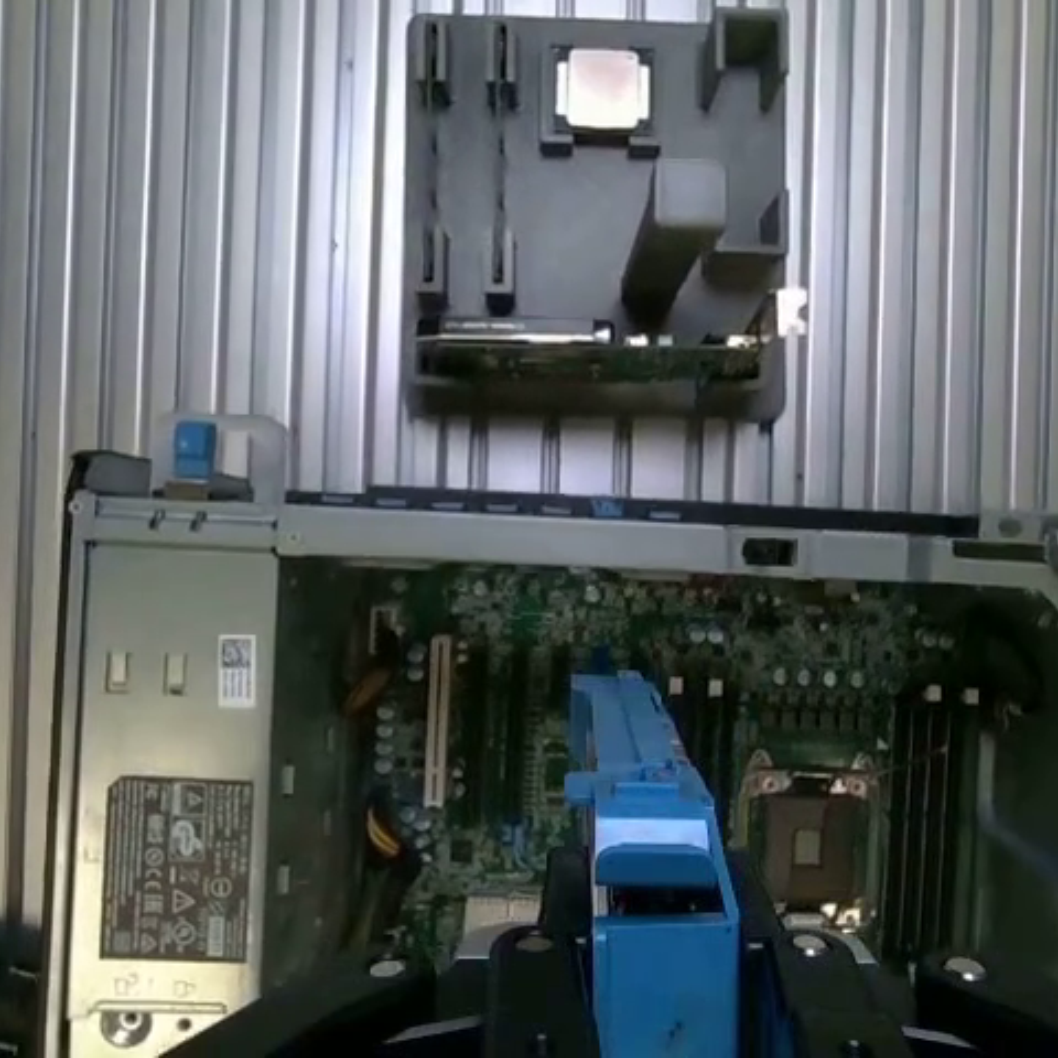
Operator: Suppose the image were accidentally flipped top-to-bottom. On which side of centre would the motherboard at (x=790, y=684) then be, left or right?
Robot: right
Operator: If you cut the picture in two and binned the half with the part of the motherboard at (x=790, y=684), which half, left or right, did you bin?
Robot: right
